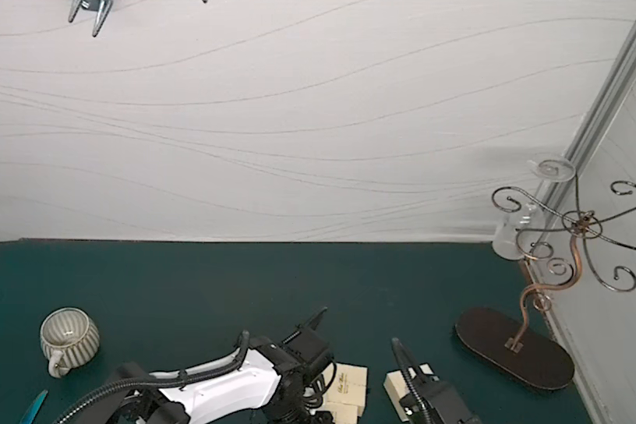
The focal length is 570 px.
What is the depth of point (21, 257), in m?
1.24
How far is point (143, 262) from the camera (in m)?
1.24
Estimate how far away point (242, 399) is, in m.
0.65
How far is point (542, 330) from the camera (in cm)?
110.7
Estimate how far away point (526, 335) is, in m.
1.02
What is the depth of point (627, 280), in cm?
75.7
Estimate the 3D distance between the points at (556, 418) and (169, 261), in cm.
80.4
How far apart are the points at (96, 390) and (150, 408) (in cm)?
10.8
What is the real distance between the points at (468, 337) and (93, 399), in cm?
80.6
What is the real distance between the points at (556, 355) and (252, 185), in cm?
66.2
